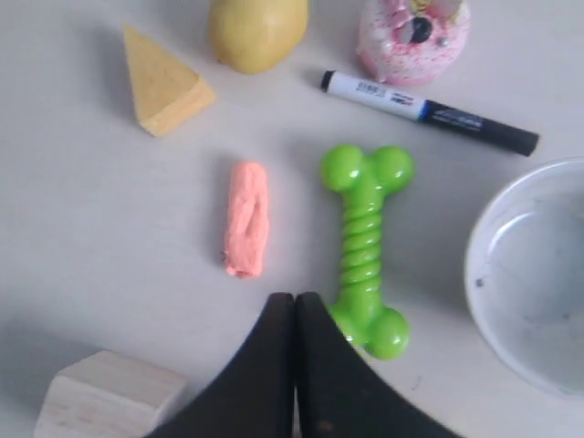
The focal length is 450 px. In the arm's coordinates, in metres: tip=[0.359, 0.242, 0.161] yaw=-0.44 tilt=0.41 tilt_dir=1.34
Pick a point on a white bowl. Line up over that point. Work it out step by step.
White bowl: pixel (524, 269)
Going straight down, the gripper lands at: (311, 264)
Offset right in the picture ≈ 0.133 m
Offset up in the picture ≈ 0.003 m
Picture right, in the arm's axes = (cos(yaw), sin(yaw)) = (cos(-0.44), sin(-0.44)) = (0.905, -0.426)
Picture up, in the arm's axes = (-sin(yaw), cos(yaw)) = (0.426, 0.905)
Move = offset right × picture right + offset up × picture up = 0.133 × (0.905, -0.426) + 0.003 × (0.426, 0.905) = (0.122, -0.054) m
Goal = tip + move = (0.359, 0.242) + (0.122, -0.054) = (0.481, 0.188) m
Distance to move = √(0.122² + (-0.054)²) = 0.133 m
Lined up before the move (within 0.02 m)? 0.133 ≥ 0.02, so no
